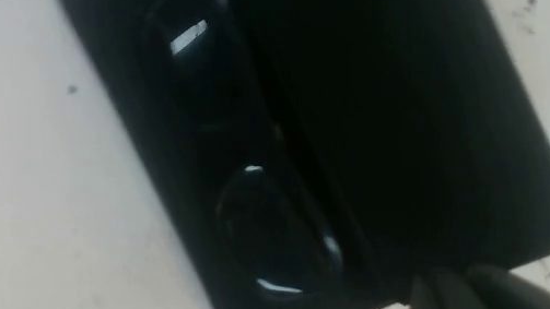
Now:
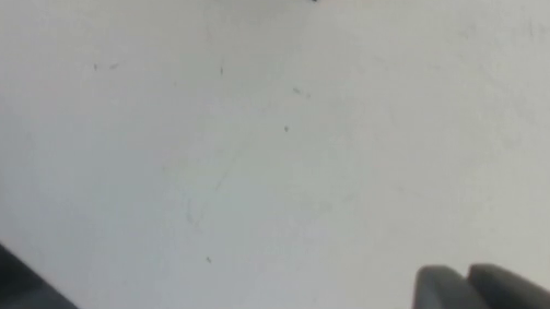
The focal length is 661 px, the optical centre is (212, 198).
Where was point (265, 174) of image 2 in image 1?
out of view
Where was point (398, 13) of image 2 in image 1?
out of view
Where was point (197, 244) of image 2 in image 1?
out of view
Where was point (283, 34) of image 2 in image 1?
out of view
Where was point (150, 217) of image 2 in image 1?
out of view
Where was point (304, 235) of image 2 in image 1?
out of view
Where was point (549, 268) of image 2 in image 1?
out of view
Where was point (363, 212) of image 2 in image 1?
out of view
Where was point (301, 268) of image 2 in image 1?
out of view
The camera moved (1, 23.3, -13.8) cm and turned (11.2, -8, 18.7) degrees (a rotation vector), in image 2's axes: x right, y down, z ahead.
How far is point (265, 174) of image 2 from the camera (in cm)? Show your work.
Match in image 1: out of view, so can't triangulate
Estimated depth: about 39.7 cm
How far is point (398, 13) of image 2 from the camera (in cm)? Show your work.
Match in image 1: out of view, so can't triangulate
Estimated depth: about 39.6 cm
